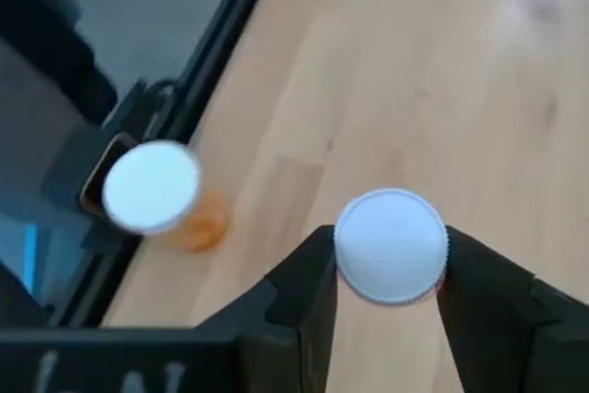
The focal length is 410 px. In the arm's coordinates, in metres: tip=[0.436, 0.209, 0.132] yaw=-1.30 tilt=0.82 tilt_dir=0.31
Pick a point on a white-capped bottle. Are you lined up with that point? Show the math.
White-capped bottle: pixel (391, 242)
Spot straight below the gripper: (382, 244)
Gap right in the image ≈ 0.001 m
Gap up in the image ≈ -0.005 m
Image right, in the arm's axes = (cos(yaw), sin(yaw)) = (cos(-1.30), sin(-1.30)) = (0.267, -0.964)
Image up, in the arm's axes = (-sin(yaw), cos(yaw)) = (0.964, 0.267)
Move = gap right × image right + gap up × image up = 0.001 × (0.267, -0.964) + (-0.005) × (0.964, 0.267) = (-0.005, -0.002) m
New position = tip + move = (0.436, 0.209) + (-0.005, -0.002) = (0.431, 0.207) m
Distance to move = √((-0.005)² + (-0.002)²) = 0.005 m
Lined up (within 0.02 m)? 0.005 < 0.02, so yes
